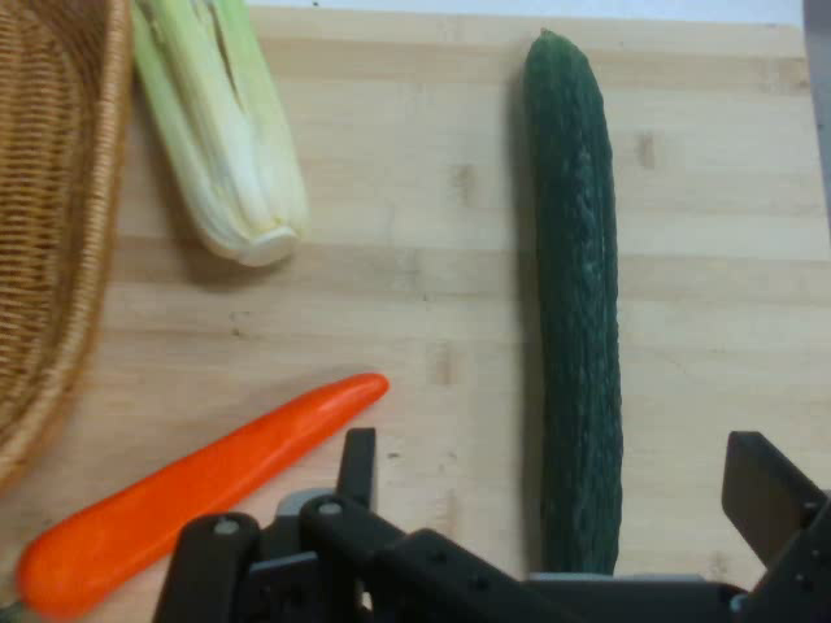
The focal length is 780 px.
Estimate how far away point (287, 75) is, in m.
0.43
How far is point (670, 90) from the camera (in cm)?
43.2
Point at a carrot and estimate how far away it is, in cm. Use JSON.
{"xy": [79, 561], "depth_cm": 31.3}
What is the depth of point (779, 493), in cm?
14.6
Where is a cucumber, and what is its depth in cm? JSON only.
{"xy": [581, 493], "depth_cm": 33.8}
